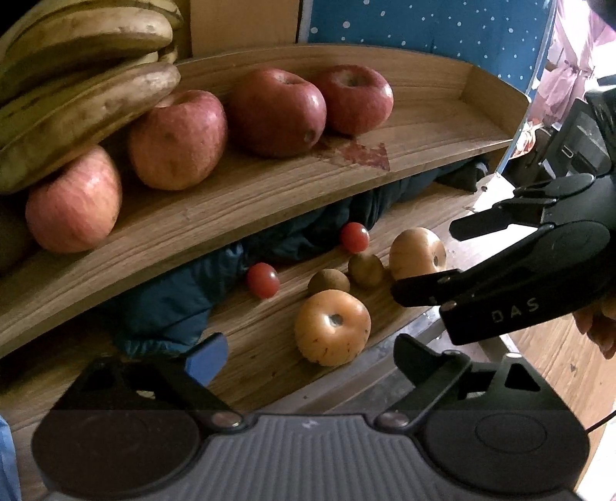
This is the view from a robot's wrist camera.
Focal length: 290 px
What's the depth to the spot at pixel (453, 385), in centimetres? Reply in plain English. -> Seen from the camera, the spot at pixel (453, 385) lies at a depth of 6.8cm.
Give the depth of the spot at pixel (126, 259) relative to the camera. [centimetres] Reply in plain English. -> The spot at pixel (126, 259) appears at a camera distance of 13.8cm.
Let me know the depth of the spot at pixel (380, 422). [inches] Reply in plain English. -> The spot at pixel (380, 422) has a depth from the camera of 2.2in.
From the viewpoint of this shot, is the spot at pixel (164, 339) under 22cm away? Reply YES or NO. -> YES
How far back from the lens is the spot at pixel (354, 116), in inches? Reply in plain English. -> The spot at pixel (354, 116) has a depth from the camera of 7.7in.
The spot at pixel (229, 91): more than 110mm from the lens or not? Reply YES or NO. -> YES
